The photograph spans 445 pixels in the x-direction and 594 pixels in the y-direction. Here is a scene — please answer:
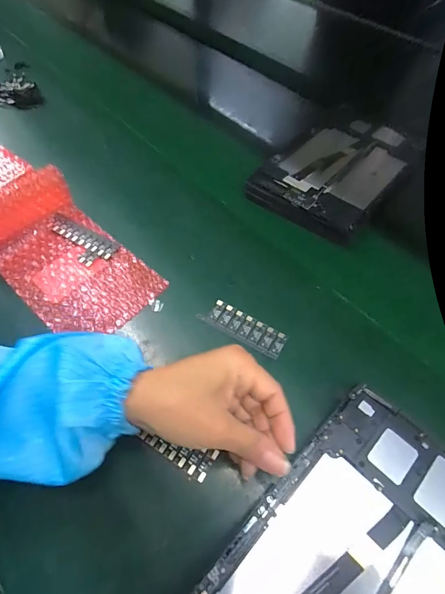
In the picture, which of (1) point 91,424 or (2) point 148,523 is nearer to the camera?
(1) point 91,424

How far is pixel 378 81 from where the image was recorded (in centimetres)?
91.8

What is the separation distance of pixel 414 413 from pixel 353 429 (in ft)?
0.212

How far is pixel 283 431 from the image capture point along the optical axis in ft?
0.756

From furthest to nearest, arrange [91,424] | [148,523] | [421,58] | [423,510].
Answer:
1. [421,58]
2. [148,523]
3. [423,510]
4. [91,424]

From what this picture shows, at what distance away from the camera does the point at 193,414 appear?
20.9 centimetres

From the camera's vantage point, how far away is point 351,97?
3.130 feet

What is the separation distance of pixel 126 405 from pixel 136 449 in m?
0.096

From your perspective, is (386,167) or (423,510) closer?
(423,510)

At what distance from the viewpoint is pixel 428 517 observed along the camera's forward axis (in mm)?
235

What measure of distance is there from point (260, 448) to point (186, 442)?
0.160 ft

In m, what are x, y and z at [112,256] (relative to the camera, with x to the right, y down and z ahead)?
(-0.127, -0.046, 0.386)

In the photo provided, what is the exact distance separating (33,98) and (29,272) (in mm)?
368

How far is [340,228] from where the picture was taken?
0.405m

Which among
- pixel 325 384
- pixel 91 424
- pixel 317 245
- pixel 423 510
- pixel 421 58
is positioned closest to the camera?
pixel 91 424

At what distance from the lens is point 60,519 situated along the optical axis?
266 millimetres

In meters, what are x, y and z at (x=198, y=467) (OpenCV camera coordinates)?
(-0.020, 0.141, 0.277)

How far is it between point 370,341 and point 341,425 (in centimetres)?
10.3

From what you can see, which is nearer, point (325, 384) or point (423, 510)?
point (423, 510)

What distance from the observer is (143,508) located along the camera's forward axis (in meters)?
0.268

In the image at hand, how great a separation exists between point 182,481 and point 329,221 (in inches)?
12.62

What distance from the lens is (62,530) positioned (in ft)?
0.863

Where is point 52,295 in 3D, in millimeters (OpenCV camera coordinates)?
(-184, -2, 362)
